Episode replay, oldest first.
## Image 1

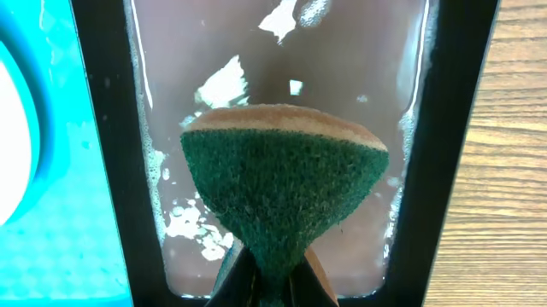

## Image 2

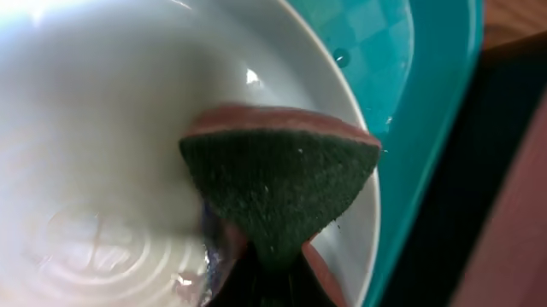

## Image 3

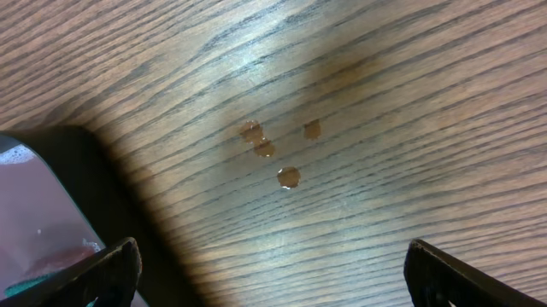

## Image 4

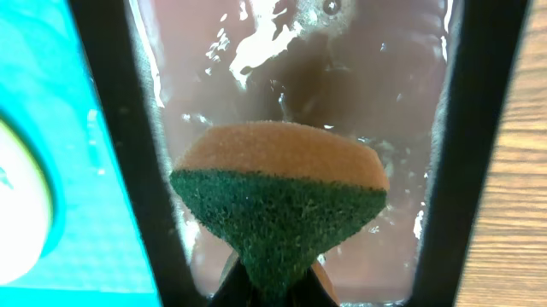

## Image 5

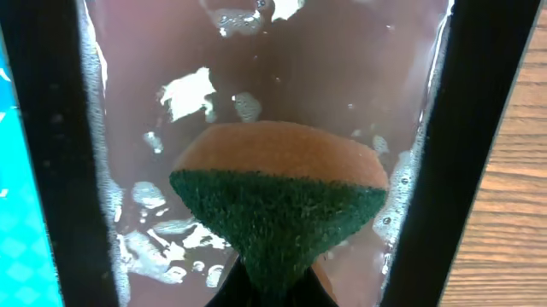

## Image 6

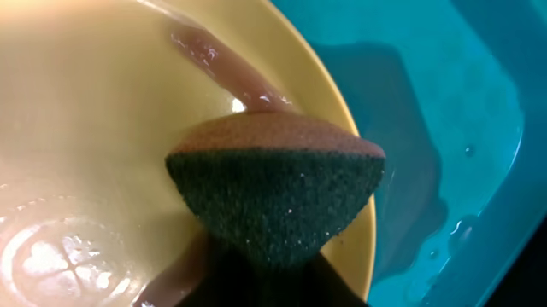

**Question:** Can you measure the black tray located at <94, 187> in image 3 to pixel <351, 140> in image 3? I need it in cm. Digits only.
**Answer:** 14.0

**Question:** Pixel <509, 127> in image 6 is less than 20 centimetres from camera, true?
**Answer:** Yes

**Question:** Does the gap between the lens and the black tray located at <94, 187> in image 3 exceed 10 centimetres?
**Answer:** Yes

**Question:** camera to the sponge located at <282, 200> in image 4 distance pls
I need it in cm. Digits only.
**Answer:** 6.3

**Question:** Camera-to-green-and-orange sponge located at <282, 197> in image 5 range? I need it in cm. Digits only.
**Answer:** 6.3

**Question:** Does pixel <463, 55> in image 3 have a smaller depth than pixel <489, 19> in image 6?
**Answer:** No

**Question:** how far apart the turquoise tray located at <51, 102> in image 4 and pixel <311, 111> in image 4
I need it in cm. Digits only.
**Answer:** 17.1

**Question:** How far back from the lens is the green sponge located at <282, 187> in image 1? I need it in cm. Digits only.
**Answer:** 7.1

